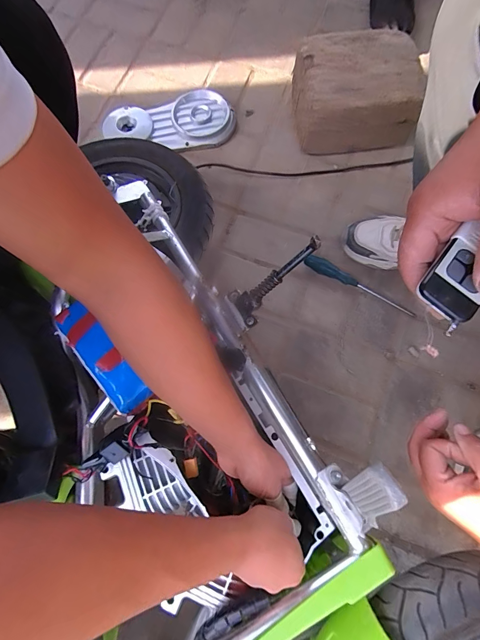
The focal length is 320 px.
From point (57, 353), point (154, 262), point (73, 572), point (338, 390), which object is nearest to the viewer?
point (73, 572)

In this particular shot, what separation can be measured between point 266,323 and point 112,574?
0.479 m

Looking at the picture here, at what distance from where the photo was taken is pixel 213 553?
0.873 feet

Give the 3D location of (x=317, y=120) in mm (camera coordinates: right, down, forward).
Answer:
(159, -407, 655)

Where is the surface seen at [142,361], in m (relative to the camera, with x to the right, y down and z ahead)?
(-0.094, 0.040, 0.311)

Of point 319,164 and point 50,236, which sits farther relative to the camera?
point 319,164

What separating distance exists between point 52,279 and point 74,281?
0.71 inches

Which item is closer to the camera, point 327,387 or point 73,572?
point 73,572

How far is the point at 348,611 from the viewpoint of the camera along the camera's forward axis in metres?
0.373

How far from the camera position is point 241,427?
0.351 metres

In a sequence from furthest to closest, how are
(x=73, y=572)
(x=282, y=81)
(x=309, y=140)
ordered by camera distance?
1. (x=282, y=81)
2. (x=309, y=140)
3. (x=73, y=572)

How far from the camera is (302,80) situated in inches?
26.00

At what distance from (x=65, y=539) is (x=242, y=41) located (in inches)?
44.99

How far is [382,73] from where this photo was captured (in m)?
0.640

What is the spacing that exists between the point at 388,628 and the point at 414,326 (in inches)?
18.34

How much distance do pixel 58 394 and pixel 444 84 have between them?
0.589 m

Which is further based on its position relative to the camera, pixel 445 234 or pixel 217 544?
pixel 217 544

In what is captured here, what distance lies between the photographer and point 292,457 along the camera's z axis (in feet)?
1.299

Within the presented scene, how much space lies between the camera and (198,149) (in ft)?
2.433

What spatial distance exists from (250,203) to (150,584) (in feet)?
2.201

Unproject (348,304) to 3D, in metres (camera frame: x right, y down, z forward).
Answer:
(0.219, -0.032, 0.651)

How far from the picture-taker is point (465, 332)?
0.625m

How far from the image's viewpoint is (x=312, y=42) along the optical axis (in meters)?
0.657
